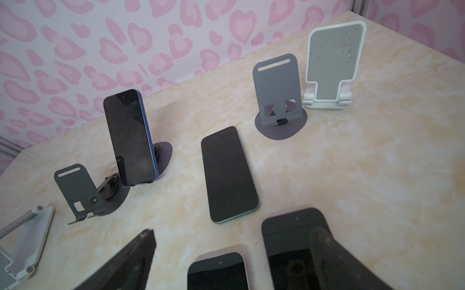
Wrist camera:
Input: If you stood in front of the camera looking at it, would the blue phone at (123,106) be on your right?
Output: Yes
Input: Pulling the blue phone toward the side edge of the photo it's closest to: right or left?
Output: Left
